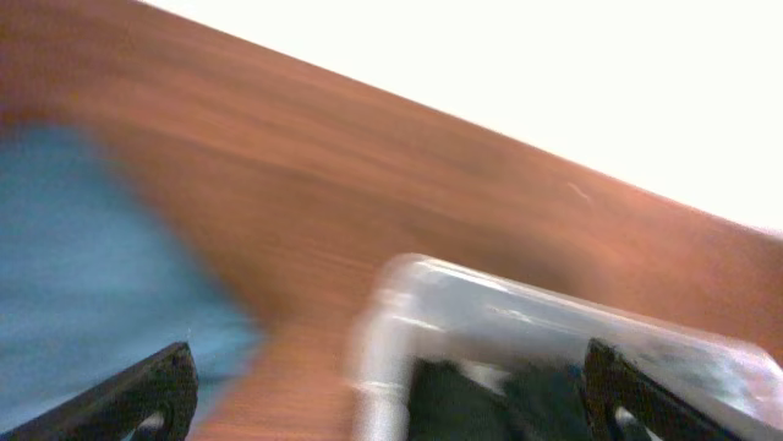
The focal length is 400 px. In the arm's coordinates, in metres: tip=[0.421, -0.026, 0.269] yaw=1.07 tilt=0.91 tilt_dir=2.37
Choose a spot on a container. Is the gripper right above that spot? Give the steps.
Container: pixel (449, 312)
Where the gripper would land: (281, 382)
Gap right in the image ≈ 0.143 m
Gap up in the image ≈ 0.063 m
Image right, in the arm's axes = (cos(yaw), sin(yaw)) = (cos(1.07), sin(1.07)) = (0.480, 0.877)
Image up, in the arm's axes = (-sin(yaw), cos(yaw)) = (-0.877, 0.480)
Move = gap right × image right + gap up × image up = 0.143 × (0.480, 0.877) + 0.063 × (-0.877, 0.480) = (0.013, 0.156) m
Target = tip + move = (0.421, -0.026) + (0.013, 0.156) = (0.434, 0.130) m
Distance to move = √(0.013² + 0.156²) = 0.157 m
Lined up (within 0.02 m)? 0.157 ≥ 0.02, so no
